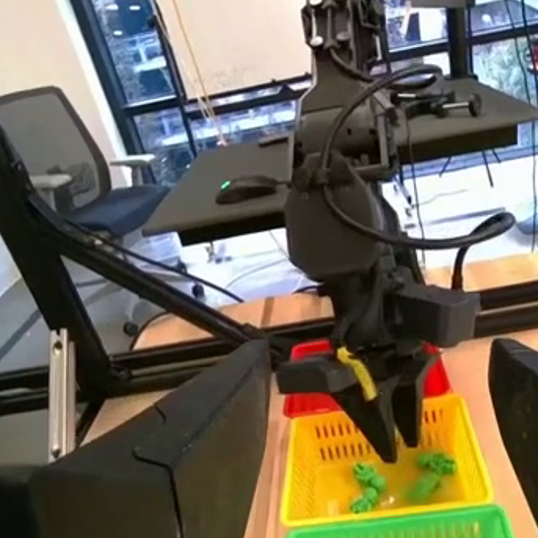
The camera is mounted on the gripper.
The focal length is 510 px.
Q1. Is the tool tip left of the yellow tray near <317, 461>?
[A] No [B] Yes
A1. [A] No

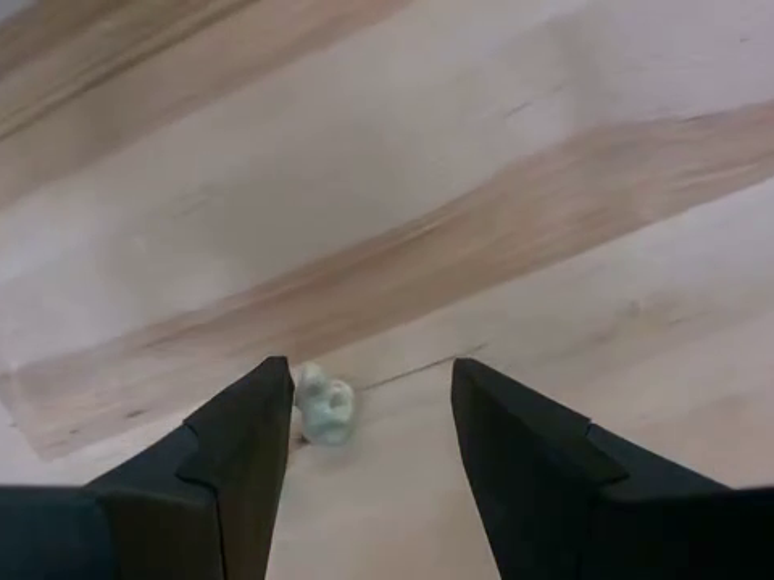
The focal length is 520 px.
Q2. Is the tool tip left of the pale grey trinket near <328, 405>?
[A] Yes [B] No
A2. [B] No

